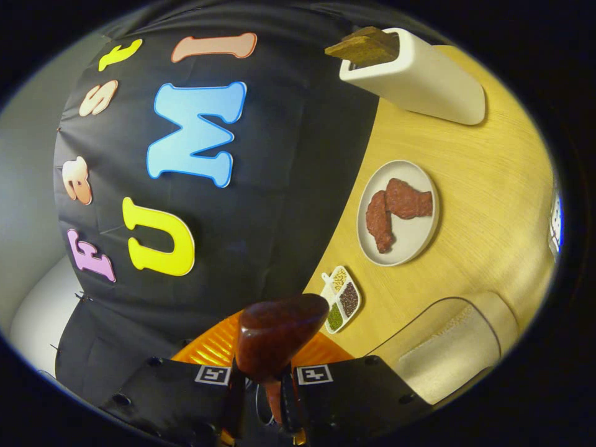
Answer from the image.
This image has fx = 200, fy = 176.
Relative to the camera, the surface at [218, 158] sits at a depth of 503 mm.
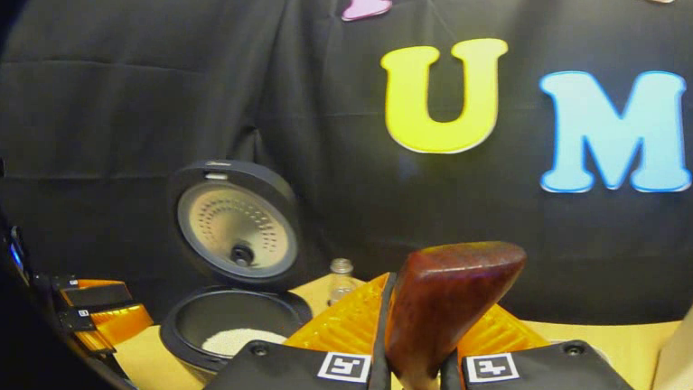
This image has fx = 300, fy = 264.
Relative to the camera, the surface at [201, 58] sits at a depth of 889 mm.
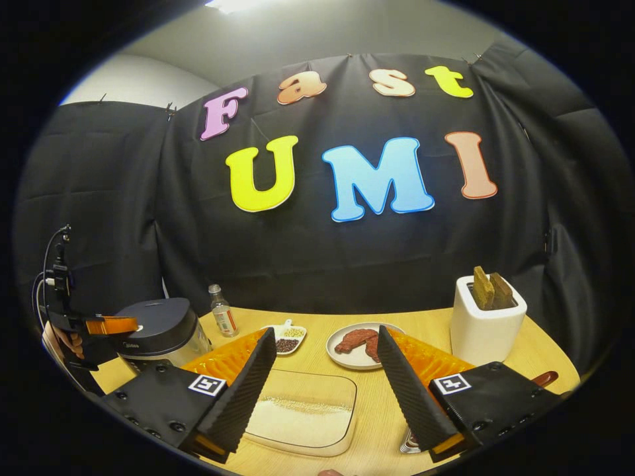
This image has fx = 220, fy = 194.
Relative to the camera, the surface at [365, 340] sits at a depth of 474 mm.
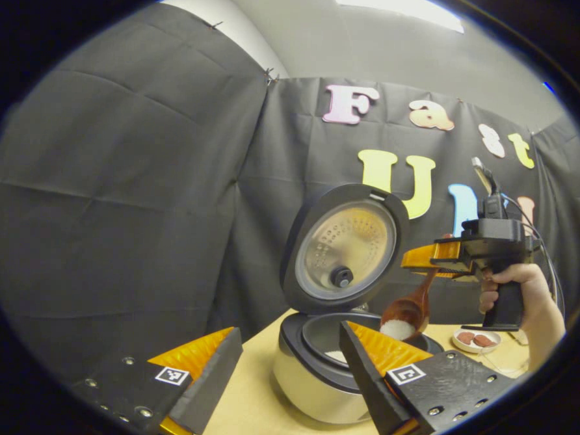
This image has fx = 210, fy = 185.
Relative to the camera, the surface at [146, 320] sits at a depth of 473 mm.
